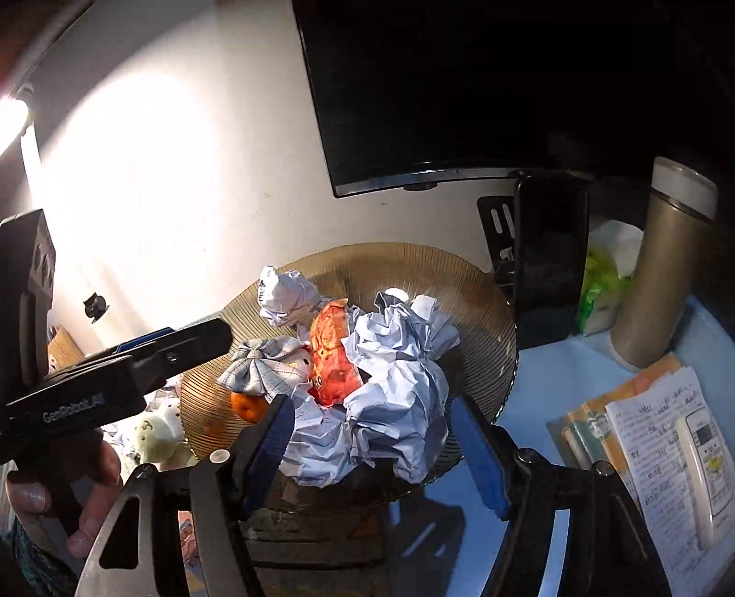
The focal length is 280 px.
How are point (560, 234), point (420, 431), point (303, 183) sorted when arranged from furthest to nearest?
point (303, 183)
point (560, 234)
point (420, 431)

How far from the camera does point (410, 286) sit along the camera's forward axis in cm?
28.6

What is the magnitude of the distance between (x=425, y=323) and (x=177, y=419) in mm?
221

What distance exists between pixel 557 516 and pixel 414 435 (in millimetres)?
135

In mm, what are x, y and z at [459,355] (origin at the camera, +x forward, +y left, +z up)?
(226, -73, -25)

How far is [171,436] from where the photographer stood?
183 millimetres

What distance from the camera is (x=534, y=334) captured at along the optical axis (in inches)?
9.56

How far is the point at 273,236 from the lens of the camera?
0.978 feet

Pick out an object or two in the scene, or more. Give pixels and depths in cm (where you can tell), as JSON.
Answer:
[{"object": "large crumpled paper ball", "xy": [399, 372], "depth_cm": 14.1}, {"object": "bowl", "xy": [486, 312], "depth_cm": 20.9}, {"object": "remote", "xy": [703, 468]}, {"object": "monitor", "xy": [437, 92], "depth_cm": 13.1}, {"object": "metal flask", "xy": [662, 266]}, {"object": "stand", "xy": [486, 216], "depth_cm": 26.5}]

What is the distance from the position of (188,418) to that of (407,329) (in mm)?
171

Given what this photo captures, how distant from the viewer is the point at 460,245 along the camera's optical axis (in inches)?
12.83

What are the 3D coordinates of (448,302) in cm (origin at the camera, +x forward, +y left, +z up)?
(25.1, -7.1, 2.0)

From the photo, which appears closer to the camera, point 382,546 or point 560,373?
point 382,546

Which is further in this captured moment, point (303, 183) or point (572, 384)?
point (303, 183)

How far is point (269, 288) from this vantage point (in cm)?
22.9

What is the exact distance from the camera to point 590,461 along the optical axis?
136mm

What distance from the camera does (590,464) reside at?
136mm

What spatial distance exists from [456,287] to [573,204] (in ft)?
0.431
